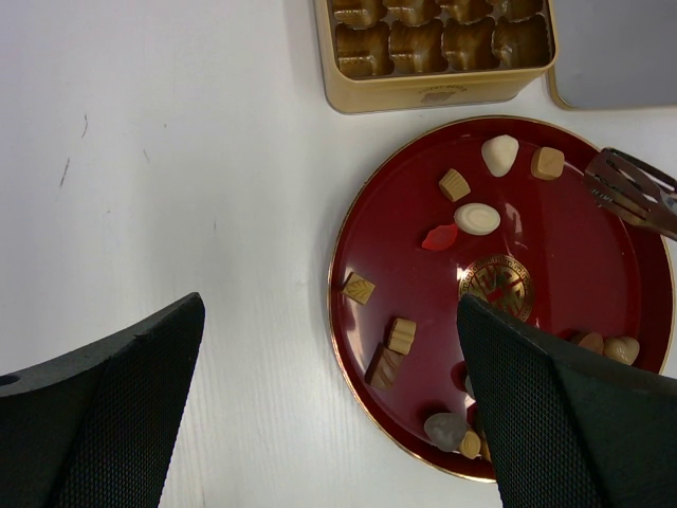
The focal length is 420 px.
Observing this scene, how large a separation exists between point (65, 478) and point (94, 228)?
30.4 cm

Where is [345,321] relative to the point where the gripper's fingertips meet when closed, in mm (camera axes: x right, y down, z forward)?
(8, 35, 193)

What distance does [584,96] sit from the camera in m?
0.385

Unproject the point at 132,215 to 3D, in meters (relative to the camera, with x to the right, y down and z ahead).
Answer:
(-0.168, -0.033, 0.335)

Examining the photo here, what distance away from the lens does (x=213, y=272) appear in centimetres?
33.9

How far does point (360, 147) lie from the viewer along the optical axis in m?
0.359

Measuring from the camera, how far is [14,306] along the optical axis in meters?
0.321

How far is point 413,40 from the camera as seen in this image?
1.135 feet

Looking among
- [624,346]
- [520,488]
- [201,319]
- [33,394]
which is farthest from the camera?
[624,346]

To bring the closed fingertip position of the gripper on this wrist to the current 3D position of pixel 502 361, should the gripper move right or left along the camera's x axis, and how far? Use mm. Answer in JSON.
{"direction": "right", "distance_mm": 47}

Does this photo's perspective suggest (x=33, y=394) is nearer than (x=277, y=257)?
Yes

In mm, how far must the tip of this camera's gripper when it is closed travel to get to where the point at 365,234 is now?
206

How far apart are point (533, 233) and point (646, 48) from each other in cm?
21.9

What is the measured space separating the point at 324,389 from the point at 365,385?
35 millimetres

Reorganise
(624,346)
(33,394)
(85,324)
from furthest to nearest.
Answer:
(624,346)
(85,324)
(33,394)

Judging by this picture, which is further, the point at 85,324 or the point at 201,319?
the point at 85,324

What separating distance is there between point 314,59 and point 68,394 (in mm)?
346

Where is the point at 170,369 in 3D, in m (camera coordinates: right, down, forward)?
(-0.049, 0.033, 0.119)

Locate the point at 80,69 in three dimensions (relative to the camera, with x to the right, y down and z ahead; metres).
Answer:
(-0.212, -0.153, 0.337)

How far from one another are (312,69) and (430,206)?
156 millimetres

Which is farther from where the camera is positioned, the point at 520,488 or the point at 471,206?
the point at 471,206

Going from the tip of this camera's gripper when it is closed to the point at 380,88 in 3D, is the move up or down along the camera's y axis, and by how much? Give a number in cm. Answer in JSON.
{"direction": "up", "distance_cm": 14.6}

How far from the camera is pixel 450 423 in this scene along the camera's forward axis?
330 mm

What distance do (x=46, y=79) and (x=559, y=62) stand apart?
44.8cm

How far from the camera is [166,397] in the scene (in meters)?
0.116

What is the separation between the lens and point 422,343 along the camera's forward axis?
351 mm

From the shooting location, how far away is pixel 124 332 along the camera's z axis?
0.107 metres
